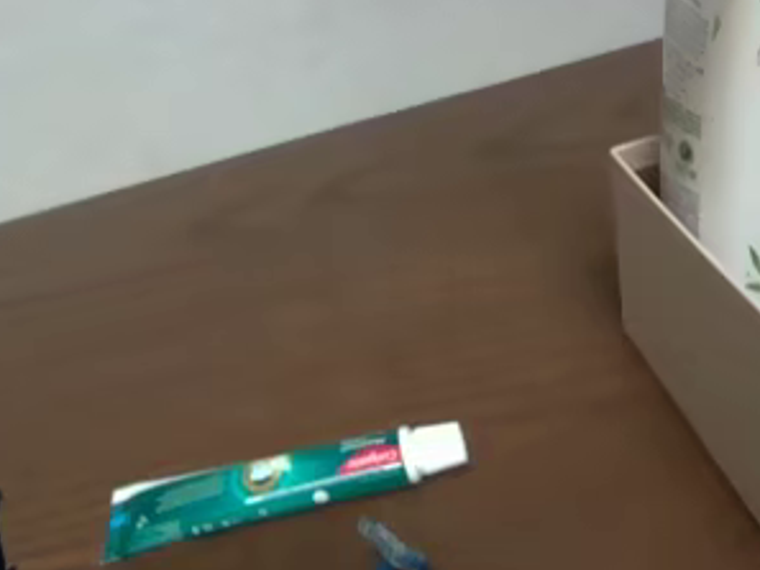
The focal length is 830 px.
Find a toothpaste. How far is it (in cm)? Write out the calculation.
Pixel: (287, 481)
Endpoints: (108, 525), (465, 434)
Size in the image = √((465 - 108)² + (525 - 434)²) = 368 px
Physical size ≈ 14.5 cm
Distance = focal length · physical size / size in the image = 830 · 14.5 / 368 = 32.7 cm
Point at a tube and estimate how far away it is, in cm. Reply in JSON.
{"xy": [728, 47], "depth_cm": 24.2}
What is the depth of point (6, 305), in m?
0.50
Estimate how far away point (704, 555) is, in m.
0.27
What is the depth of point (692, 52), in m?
0.26
